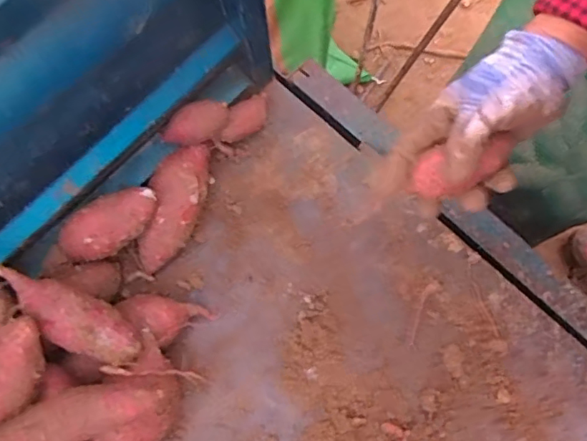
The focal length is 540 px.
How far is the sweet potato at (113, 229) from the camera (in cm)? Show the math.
Endpoints: (64, 253), (155, 194)
True span ≈ 9.8 cm
Span in pixels = √((155 - 64)² + (253 - 194)²) = 108 px
Distance = focal length × true span / span in pixels = 540 × 9.8 / 108 = 49.0 cm
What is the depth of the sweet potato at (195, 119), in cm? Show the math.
Endpoints: (162, 133), (228, 114)
True span ≈ 6.6 cm
Span in pixels = √((228 - 162)² + (133 - 114)²) = 69 px
Distance = focal length × true span / span in pixels = 540 × 6.6 / 69 = 51.7 cm
